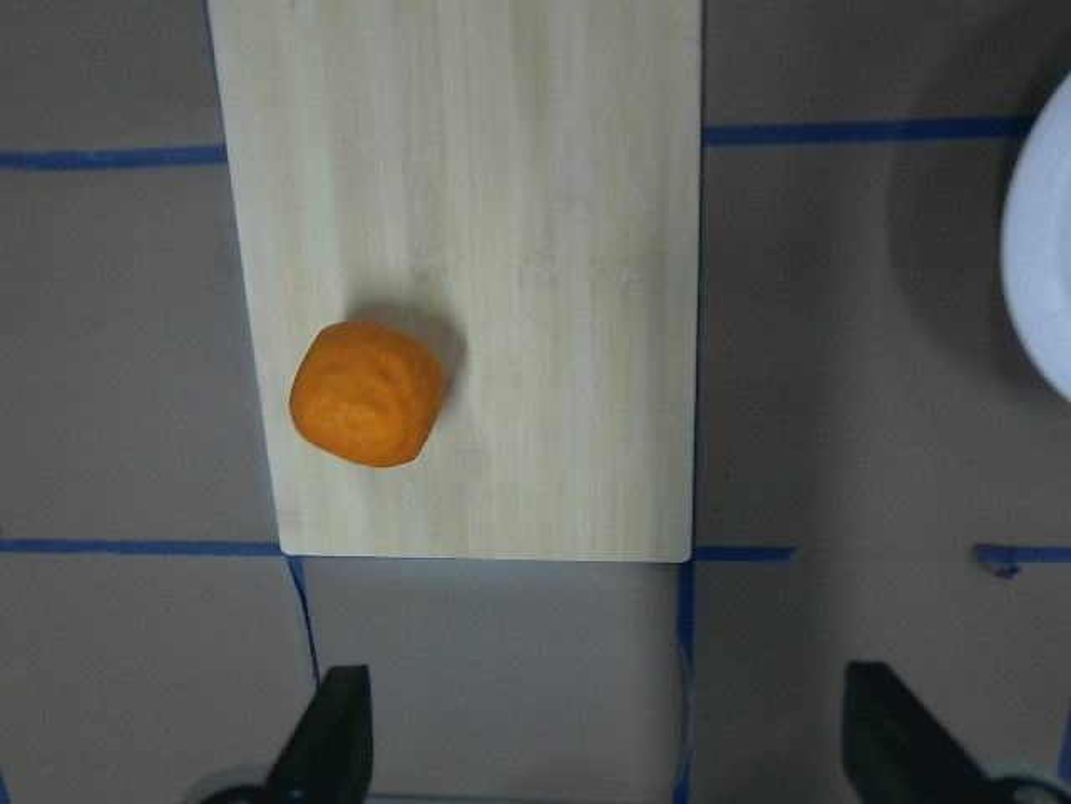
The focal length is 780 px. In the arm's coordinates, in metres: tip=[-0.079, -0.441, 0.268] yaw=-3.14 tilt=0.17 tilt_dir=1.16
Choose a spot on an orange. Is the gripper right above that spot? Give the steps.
Orange: at (368, 392)
Where the gripper would land: (599, 376)
Offset right in the picture: about -0.107 m
Offset up in the picture: about 0.009 m, after correcting for the viewing angle (in raw pixels, the point is below the landing spot)
Picture right, in the arm's axes = (cos(yaw), sin(yaw)) = (cos(-3.14), sin(-3.14)) = (-1.000, -0.002)
Picture up, in the arm's axes = (-sin(yaw), cos(yaw)) = (0.002, -1.000)
Move = offset right * picture right + offset up * picture up = -0.107 * (-1.000, -0.002) + 0.009 * (0.002, -1.000) = (0.107, -0.009) m
New position = tip + move = (-0.079, -0.441) + (0.107, -0.009) = (0.028, -0.450) m
Length of the move = sqrt(0.107^2 + (-0.009)^2) = 0.107 m
Lined up (within 0.02 m)? 0.107 >= 0.02, so no
